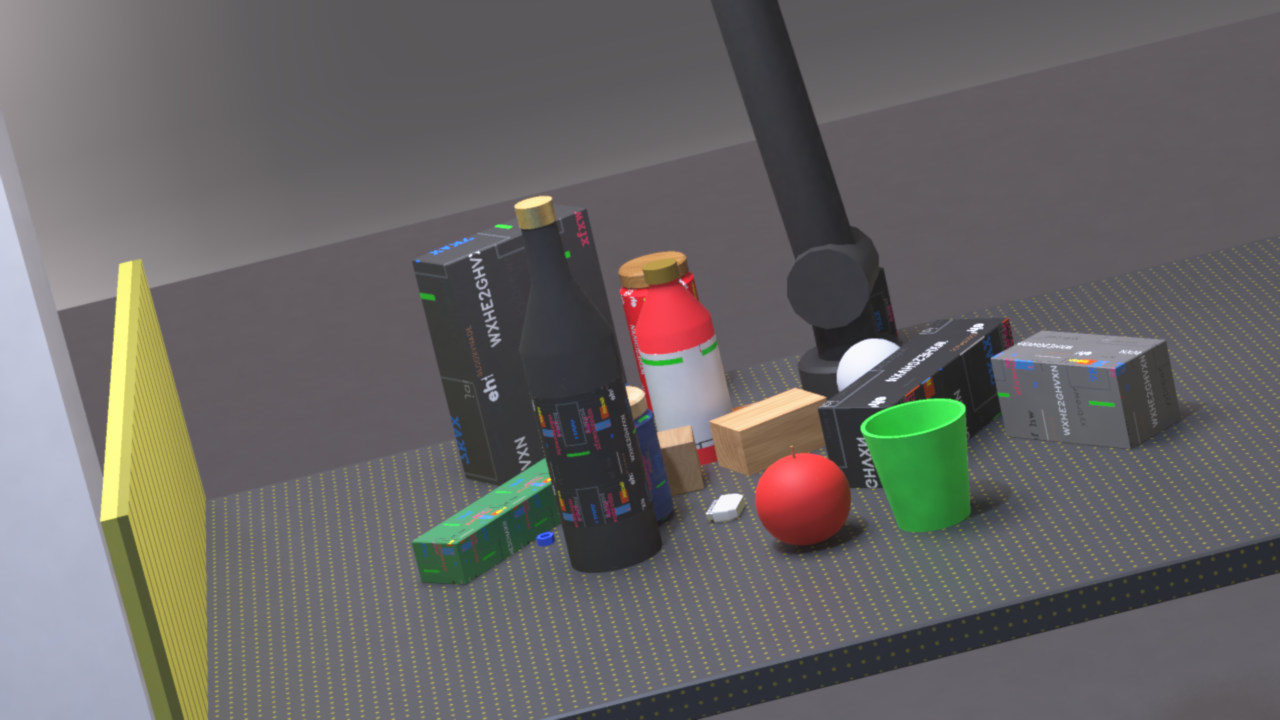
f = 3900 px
* **camera-to-bottle seen at column 681, row 358 distance:** 3.3 metres.
* **the box seen at column 1086, row 389_width:** 0.1 metres.
* **the cup observed depth:** 3.0 metres.
